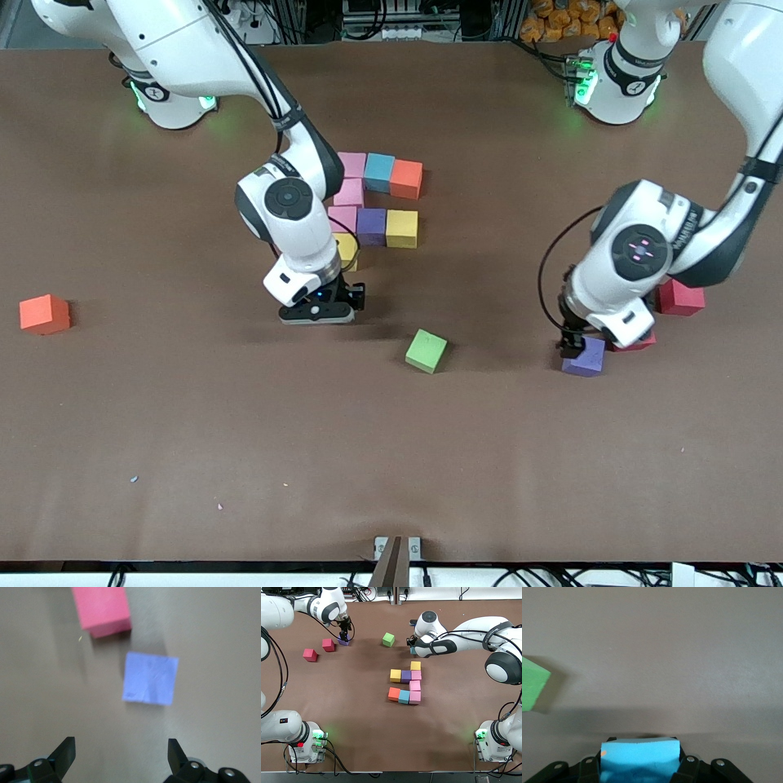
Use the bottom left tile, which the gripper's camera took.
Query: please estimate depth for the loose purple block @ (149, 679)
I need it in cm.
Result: 19.4
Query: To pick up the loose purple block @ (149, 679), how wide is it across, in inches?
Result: 2.5
